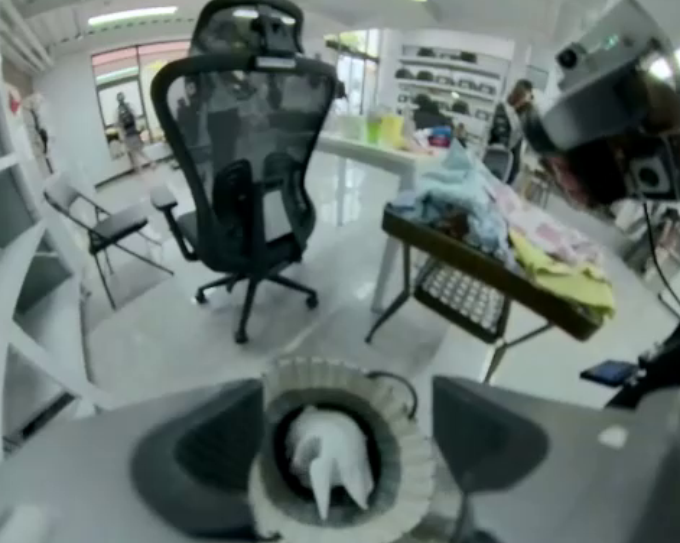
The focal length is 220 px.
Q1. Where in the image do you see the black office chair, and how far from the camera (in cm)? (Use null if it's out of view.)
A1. (x=247, y=165), 57.9 cm

